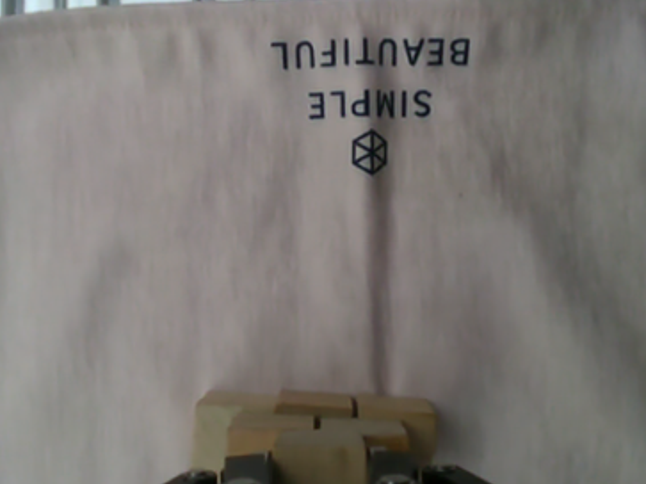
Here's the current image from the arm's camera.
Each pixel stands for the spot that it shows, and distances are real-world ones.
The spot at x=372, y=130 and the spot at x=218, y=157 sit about 66 mm from each other.
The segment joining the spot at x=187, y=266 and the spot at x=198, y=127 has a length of 58 mm.
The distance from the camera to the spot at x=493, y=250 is 335 mm.
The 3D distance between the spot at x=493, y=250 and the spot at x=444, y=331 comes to 40 mm.
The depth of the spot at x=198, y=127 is 336 mm.
